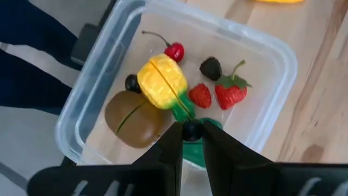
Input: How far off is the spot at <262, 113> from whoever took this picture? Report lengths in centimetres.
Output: about 19.8 cm
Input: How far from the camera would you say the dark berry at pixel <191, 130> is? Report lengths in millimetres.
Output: about 101 mm
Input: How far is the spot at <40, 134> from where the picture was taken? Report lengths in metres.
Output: about 1.243 m
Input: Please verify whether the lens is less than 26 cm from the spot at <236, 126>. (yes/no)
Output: yes
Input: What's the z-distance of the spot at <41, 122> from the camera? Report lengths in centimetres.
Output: about 125.0 cm
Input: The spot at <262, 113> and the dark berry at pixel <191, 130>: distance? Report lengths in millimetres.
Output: about 131 mm
